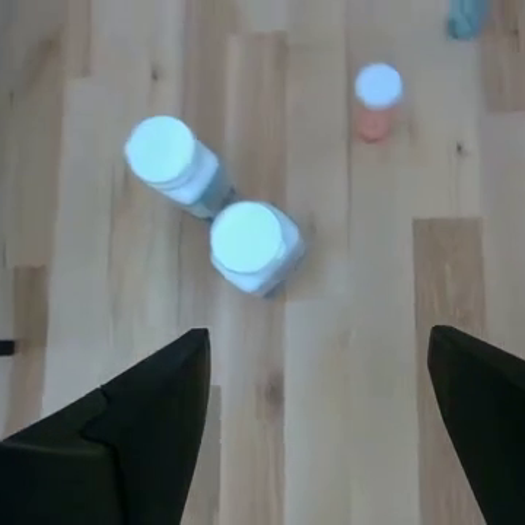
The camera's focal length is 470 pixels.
Operator: Identify whether the end effector should move up or down in the wrist image to point at the small bottle at (x=379, y=86). Answer in a sentence.
Robot: It's up.
Operator: To line the hand up with the white bottle at (x=175, y=165), how far left or right, and how far up or down? Answer in a sentence.
Robot: I'd say 0.066 m left and 0.019 m up.
Operator: What direction, left or right, puts the gripper in line with the small bottle at (x=379, y=86)? Tell me briefly.
Robot: Right for the small bottle at (x=379, y=86).
Operator: What is the remaining forward travel for the fingers to reach the small bottle at (x=379, y=86)? Tell me briefly.
Robot: The small bottle at (x=379, y=86): 0.200 m.
